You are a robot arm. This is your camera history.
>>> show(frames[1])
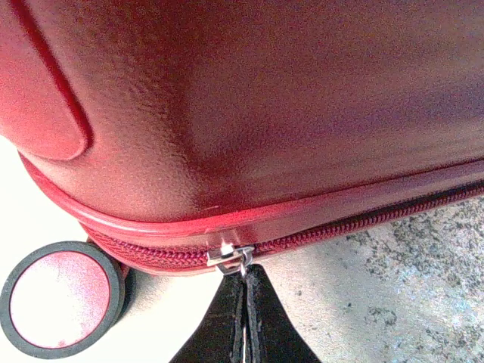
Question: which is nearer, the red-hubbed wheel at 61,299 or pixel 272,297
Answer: Pixel 272,297.

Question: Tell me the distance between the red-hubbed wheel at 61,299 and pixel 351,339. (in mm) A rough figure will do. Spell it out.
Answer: One hundred seventy-nine millimetres.

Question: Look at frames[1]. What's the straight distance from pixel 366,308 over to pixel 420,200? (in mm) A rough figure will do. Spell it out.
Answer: Ninety-four millimetres.

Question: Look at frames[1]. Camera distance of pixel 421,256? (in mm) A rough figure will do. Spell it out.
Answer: Two hundred twenty-nine millimetres.

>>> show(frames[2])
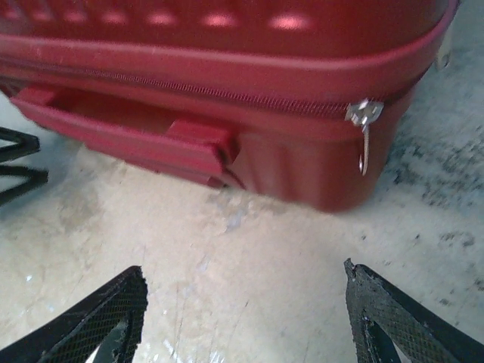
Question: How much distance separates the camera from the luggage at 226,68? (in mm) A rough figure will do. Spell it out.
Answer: One hundred thirty millimetres.

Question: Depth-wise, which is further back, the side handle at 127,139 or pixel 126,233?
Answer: Pixel 126,233.

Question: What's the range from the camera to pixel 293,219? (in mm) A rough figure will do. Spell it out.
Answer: Two hundred forty millimetres.

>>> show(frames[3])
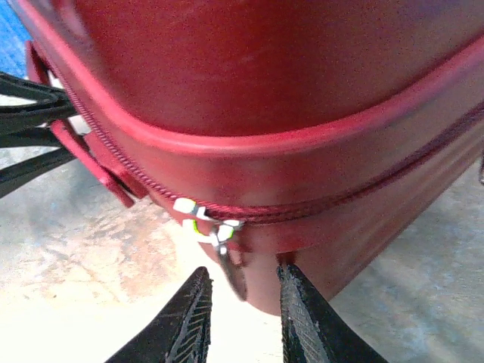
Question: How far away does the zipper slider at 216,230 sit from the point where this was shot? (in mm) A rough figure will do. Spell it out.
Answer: Eighty-three millimetres.

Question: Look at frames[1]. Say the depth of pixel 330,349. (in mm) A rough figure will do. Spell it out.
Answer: One hundred ninety-six millimetres.

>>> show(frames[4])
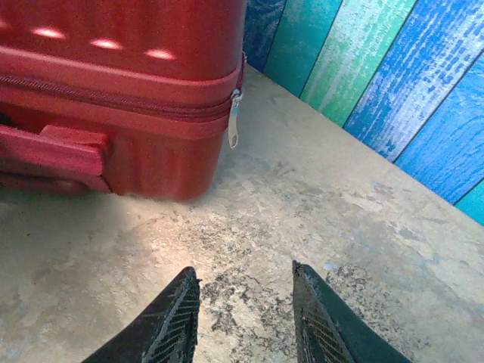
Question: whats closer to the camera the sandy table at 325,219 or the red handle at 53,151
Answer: The red handle.

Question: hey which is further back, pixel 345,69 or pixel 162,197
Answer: Pixel 345,69.

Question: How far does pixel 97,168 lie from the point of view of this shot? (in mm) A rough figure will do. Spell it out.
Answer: Two hundred fourteen millimetres.

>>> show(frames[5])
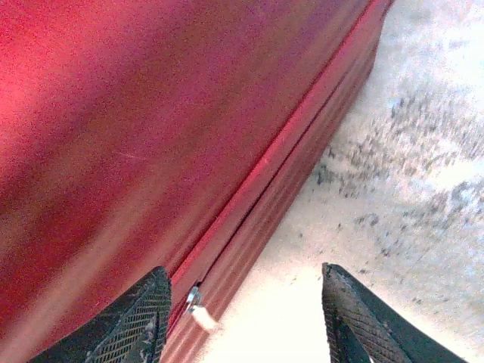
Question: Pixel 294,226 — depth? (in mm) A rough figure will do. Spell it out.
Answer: Two hundred eighty-six millimetres.

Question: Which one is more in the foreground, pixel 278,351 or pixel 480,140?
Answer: Pixel 278,351.

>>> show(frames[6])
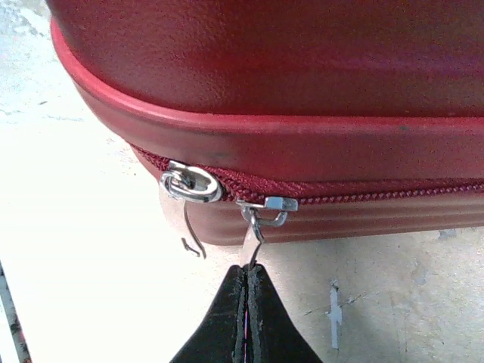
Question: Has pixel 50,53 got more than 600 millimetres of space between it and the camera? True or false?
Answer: False.

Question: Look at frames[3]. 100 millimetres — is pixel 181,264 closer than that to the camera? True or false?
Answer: False.

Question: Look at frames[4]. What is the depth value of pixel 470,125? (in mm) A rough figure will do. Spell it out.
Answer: Three hundred fifty-three millimetres.

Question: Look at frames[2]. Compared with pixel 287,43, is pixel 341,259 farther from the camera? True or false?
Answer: True.

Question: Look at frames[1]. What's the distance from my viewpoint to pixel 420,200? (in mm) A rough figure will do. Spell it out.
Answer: One hundred sixty-one millimetres.

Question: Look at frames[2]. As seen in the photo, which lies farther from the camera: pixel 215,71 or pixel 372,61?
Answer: Pixel 215,71.

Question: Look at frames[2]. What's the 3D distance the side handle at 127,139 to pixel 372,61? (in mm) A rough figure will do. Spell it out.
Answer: One hundred sixty-one millimetres.

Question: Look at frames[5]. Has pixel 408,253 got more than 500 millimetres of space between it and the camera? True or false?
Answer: False.

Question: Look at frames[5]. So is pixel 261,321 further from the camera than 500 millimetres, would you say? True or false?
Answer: False.

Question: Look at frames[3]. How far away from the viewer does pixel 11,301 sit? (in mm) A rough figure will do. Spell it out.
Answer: Two hundred two millimetres.

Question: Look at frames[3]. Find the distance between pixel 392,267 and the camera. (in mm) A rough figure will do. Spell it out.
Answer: One hundred seventy-four millimetres.

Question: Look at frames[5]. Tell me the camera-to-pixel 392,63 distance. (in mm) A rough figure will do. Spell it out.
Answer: Three hundred fifty-two millimetres.

